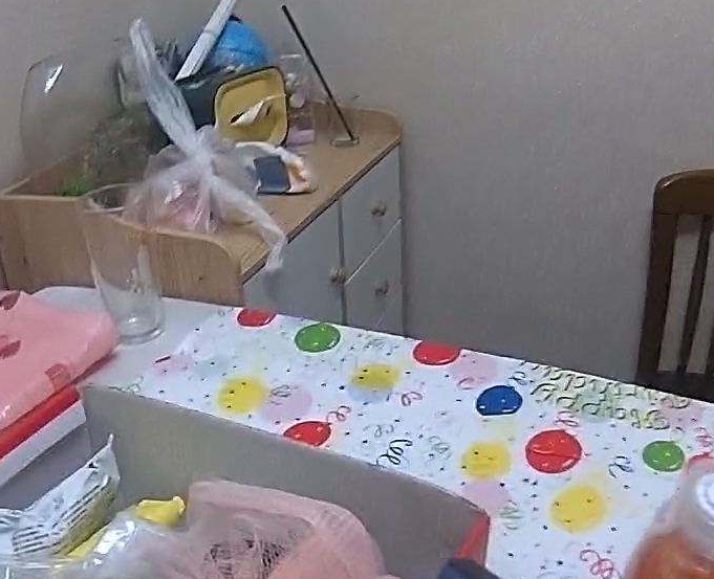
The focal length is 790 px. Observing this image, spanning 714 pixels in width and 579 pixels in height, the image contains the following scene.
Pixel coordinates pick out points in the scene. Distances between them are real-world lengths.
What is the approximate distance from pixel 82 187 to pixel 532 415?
0.58 m

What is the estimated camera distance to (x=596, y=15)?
1106 mm

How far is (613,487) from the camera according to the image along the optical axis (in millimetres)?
527

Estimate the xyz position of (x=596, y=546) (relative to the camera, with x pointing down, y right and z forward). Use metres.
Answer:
(0.162, 0.161, 0.478)

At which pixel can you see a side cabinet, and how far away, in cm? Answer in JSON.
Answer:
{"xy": [236, 225], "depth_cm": 86.8}

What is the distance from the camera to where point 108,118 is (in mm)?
941

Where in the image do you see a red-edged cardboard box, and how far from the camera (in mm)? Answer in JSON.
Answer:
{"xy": [266, 452], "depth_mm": 421}

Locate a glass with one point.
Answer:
(122,268)

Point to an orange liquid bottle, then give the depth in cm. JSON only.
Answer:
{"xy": [704, 562], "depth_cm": 25.6}

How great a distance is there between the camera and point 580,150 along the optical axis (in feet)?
3.95

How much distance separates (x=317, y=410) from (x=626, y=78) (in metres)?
0.80

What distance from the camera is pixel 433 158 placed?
1.30m

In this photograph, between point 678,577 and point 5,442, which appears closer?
point 678,577

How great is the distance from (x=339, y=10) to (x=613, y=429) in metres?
0.89

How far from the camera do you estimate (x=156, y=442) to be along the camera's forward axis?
0.46 metres

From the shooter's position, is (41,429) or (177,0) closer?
(41,429)

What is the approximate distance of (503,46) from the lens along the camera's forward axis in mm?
1177

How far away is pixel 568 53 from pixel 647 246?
330 millimetres

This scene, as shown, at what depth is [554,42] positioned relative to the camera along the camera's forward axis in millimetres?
1146

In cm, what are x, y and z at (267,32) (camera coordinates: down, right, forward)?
(-43.8, -13.8, 127.7)

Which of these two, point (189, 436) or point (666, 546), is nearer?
point (666, 546)
